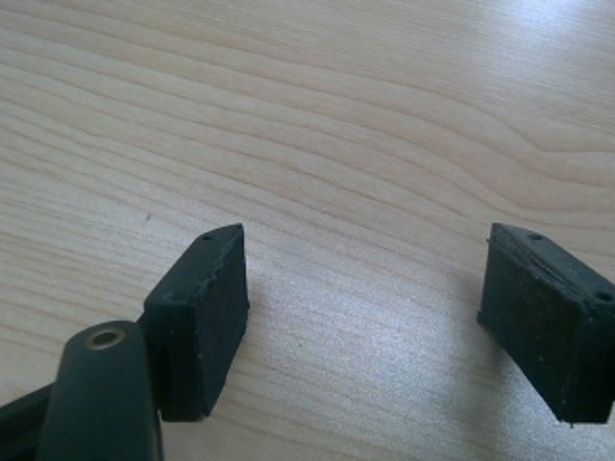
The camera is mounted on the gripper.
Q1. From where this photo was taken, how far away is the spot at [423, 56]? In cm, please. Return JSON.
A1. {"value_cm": 15.6}

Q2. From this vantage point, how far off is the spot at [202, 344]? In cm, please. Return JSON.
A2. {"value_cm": 6.7}

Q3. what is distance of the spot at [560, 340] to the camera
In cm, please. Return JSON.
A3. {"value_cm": 6.6}

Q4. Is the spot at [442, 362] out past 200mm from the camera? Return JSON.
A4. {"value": false}

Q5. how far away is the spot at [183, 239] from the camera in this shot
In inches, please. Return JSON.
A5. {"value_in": 4.8}

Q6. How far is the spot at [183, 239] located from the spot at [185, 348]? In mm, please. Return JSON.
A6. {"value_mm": 61}

